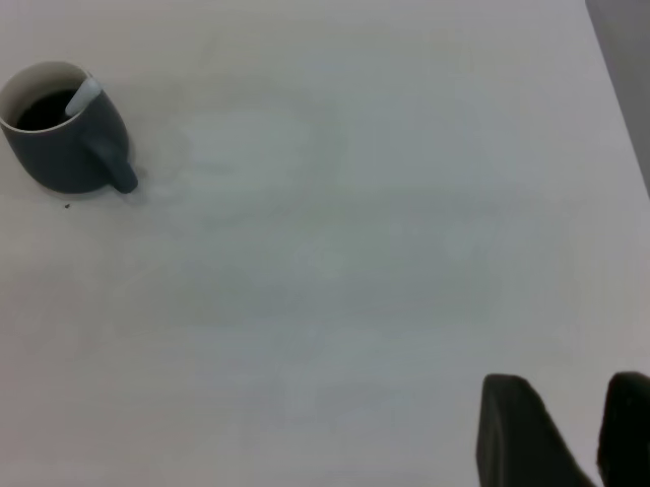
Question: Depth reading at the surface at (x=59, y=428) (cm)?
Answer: 46.5

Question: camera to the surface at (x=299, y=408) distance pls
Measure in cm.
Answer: 47.2

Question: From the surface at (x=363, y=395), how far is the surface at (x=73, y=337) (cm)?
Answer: 23.5

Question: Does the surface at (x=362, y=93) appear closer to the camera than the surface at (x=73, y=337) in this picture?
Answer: no

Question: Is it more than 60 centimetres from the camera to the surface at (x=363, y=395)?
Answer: no

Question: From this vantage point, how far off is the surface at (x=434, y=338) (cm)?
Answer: 49.9

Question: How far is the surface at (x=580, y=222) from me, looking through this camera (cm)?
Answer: 54.9

